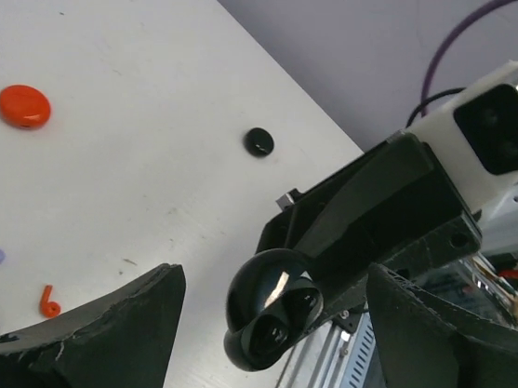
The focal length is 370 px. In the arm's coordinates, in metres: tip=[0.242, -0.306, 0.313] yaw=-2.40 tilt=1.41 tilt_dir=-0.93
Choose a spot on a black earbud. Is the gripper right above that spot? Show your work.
Black earbud: pixel (273, 298)
Going straight down, the gripper lands at: (273, 271)
Offset right in the picture ≈ -0.004 m
Offset up in the picture ≈ -0.013 m
Picture right, in the arm's axes = (cos(yaw), sin(yaw)) = (cos(-2.40), sin(-2.40)) = (-0.737, -0.675)
Picture up, in the arm's axes = (-sin(yaw), cos(yaw)) = (0.675, -0.737)
Move = offset right × picture right + offset up × picture up = -0.004 × (-0.737, -0.675) + (-0.013) × (0.675, -0.737) = (-0.006, 0.012) m
Goal = tip + move = (0.242, -0.306) + (-0.006, 0.012) = (0.236, -0.294) m
Length of the move = √((-0.006)² + 0.012²) = 0.013 m
Lined up (within 0.02 m)? 0.013 < 0.02, so yes
